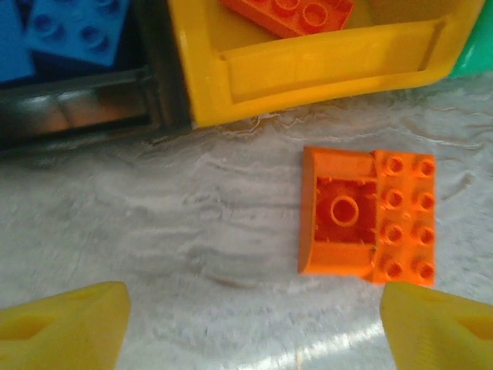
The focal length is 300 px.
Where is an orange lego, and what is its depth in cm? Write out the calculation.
Position in the image: (368, 202)
Endpoints: (365, 279), (371, 152)
Apparent size = √((371 - 365)² + (279 - 152)²) = 127 px
Actual size ≈ 6.0 cm
Distance = focal length × actual size / apparent size = 300 × 6.0 / 127 = 14.2 cm
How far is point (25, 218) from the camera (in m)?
0.14
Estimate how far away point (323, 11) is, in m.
0.15
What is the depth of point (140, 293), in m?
0.14
